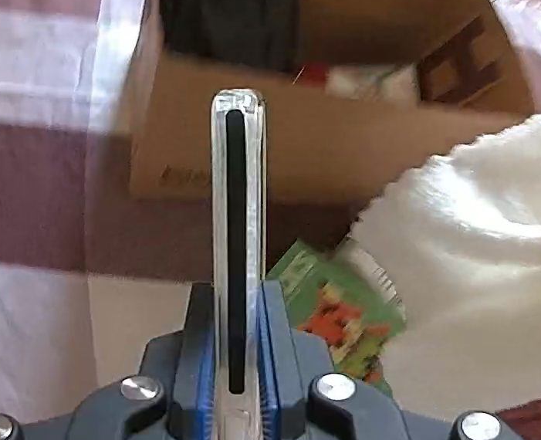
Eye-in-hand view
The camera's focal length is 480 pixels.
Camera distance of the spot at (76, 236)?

Looks like 12.5 inches.

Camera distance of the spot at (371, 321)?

Looks like 12.4 inches.

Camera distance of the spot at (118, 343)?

Looks like 12.1 inches.

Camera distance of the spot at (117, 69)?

Looks like 14.3 inches.

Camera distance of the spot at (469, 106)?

Looks like 12.7 inches.

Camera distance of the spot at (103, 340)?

Looks like 12.0 inches.

